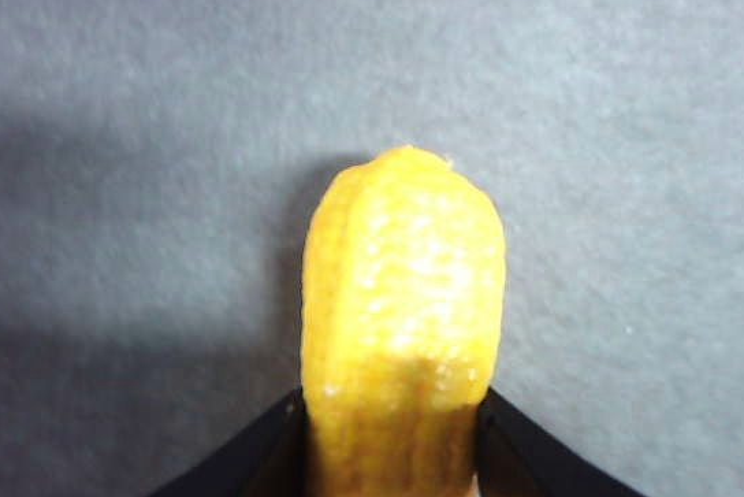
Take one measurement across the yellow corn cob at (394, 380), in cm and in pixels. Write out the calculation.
Real span ≈ 3.5 cm
Edge pixels: (303, 374), (486, 387)
Apparent span = √((486 − 303)² + (387 − 374)²) = 183 px
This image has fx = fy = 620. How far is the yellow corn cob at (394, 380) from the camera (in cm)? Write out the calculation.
Distance from the camera = focal length × real span / apparent span = 620 × 3.5 / 183 = 11.9 cm
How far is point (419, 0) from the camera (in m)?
0.16
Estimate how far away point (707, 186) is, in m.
0.16
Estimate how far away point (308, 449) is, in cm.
11.7
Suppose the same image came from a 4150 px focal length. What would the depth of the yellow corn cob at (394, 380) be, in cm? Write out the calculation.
Distance from the camera = focal length × real span / apparent span = 4150 × 3.5 / 183 = 79.4 cm
